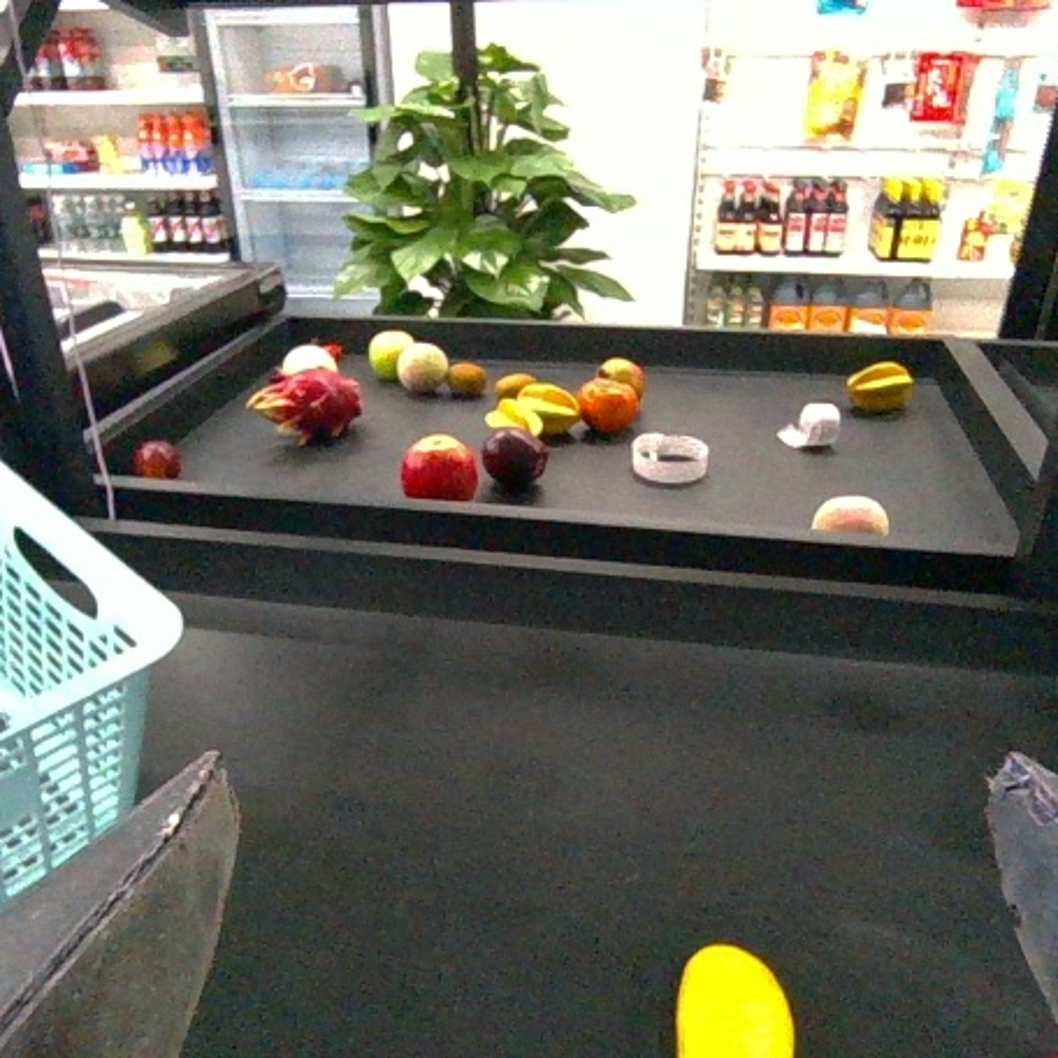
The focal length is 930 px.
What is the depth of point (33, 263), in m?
0.916
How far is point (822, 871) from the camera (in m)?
0.637
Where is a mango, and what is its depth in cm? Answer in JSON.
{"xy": [734, 1035], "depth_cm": 49.2}
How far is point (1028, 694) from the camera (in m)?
0.787
